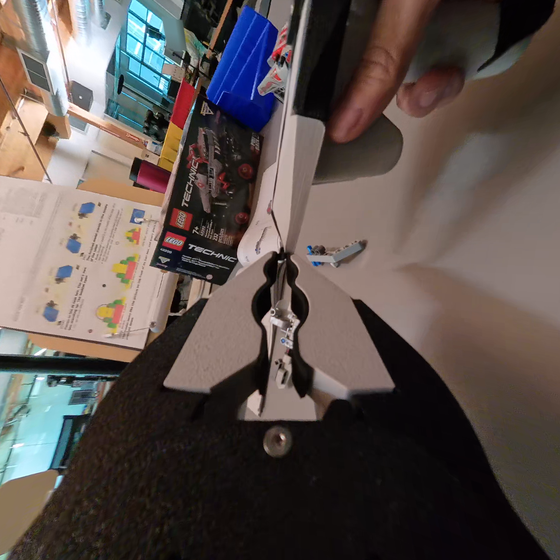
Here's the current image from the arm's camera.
The 3D distance between pixel (313, 542) and pixel (407, 404) comes to 3.7 cm.
In the comparison between pixel (313, 542) and the black lego set box at (212, 200), the closer to the camera is pixel (313, 542).
Measured from the camera, the closer of pixel (407, 404) and pixel (152, 4) is pixel (407, 404).
The camera is separated from pixel (379, 163) by 11.8 cm.
Pixel (214, 248) is at a depth of 41.5 cm.
The camera is separated from pixel (481, 171) by 15.4 cm.
From the viewpoint of this photo, pixel (341, 41) is 8.6 cm away.
Pixel (481, 171) lies at a distance from the black lego set box at (212, 200) of about 36.7 cm.
